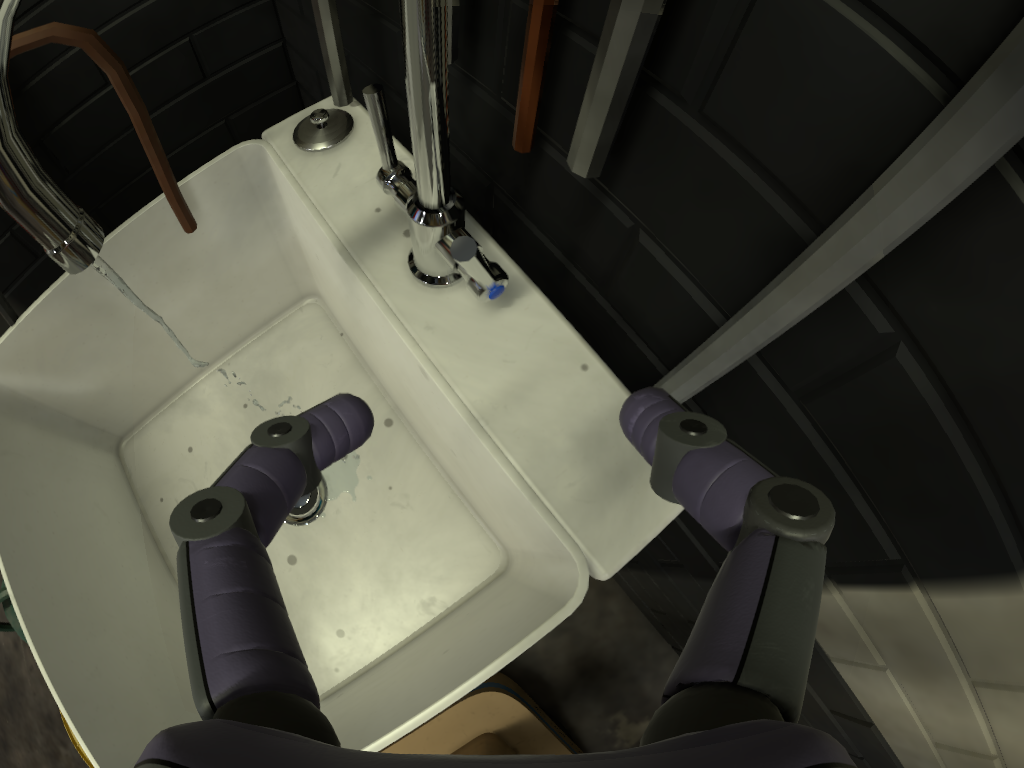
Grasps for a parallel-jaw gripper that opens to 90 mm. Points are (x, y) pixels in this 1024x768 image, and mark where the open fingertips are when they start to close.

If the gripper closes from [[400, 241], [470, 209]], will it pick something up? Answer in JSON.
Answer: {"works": true}

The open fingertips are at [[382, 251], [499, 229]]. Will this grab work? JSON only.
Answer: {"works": true}

